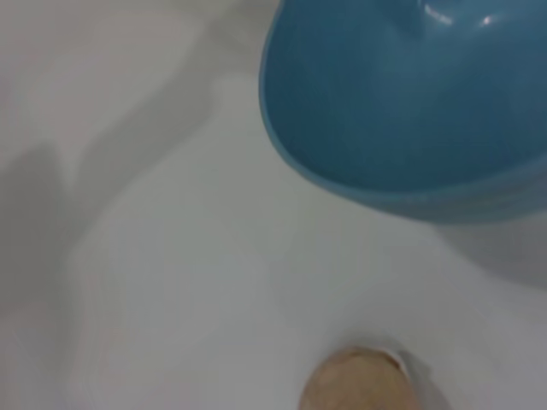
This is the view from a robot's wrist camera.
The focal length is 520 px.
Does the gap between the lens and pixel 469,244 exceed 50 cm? nope
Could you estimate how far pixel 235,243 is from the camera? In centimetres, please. about 30.1 cm
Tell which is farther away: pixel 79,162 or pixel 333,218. pixel 79,162
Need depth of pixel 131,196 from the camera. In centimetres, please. about 35.2 cm
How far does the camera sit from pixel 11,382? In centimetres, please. about 31.9 cm
